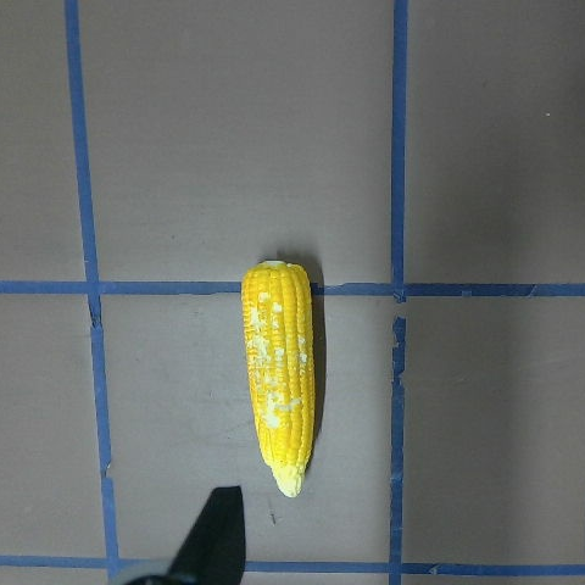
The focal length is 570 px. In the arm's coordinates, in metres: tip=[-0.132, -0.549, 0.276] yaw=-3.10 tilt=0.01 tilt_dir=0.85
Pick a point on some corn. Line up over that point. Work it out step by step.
Corn: pixel (280, 377)
Where the gripper would land: (388, 324)
Offset right in the image ≈ -0.078 m
Offset up in the image ≈ -0.028 m
Image right, in the arm's axes = (cos(yaw), sin(yaw)) = (cos(-3.10), sin(-3.10)) = (-0.999, -0.042)
Image up, in the arm's axes = (-sin(yaw), cos(yaw)) = (0.042, -0.999)
Move = offset right × image right + offset up × image up = -0.078 × (-0.999, -0.042) + (-0.028) × (0.042, -0.999) = (0.077, 0.031) m
New position = tip + move = (-0.132, -0.549) + (0.077, 0.031) = (-0.055, -0.518) m
Distance to move = √(0.077² + 0.031²) = 0.083 m
Already lined up (within 0.02 m)? 0.083 ≥ 0.02, so no
